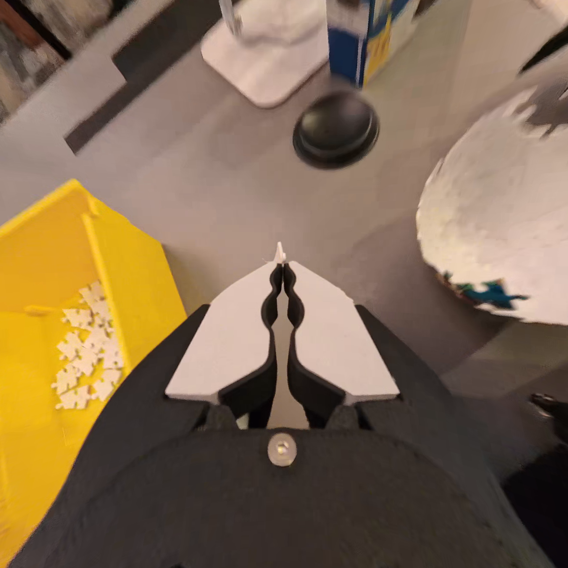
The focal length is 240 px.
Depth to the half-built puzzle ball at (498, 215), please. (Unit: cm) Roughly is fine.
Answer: 19 centimetres
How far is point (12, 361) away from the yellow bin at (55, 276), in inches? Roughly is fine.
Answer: 4 inches
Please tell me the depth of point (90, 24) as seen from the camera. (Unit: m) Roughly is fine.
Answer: 1.58 metres
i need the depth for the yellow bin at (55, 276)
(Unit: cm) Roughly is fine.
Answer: 26 centimetres
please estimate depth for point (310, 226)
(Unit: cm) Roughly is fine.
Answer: 25 centimetres
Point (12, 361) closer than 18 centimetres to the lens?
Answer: nope
